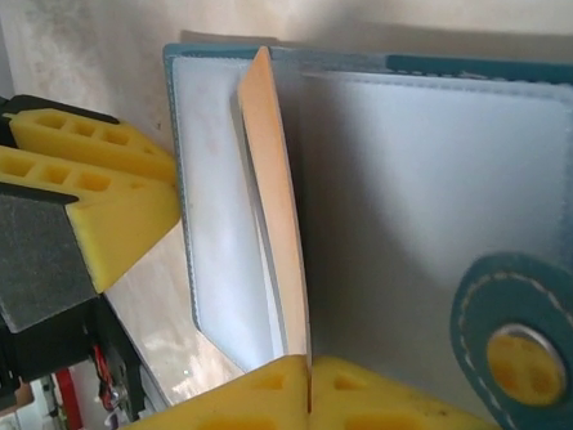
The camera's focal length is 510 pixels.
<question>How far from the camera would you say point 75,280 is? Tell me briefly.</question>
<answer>Looking through the camera, point 75,280 is about 167mm away.</answer>
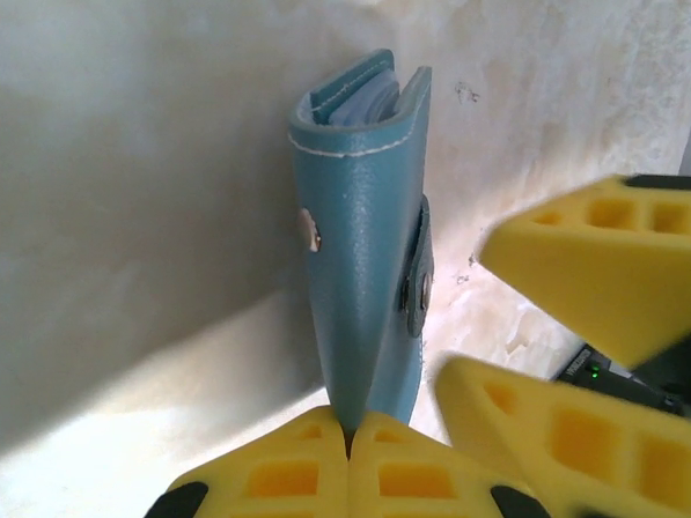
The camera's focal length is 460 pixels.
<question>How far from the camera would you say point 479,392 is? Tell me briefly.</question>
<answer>Looking through the camera, point 479,392 is about 84mm away.</answer>
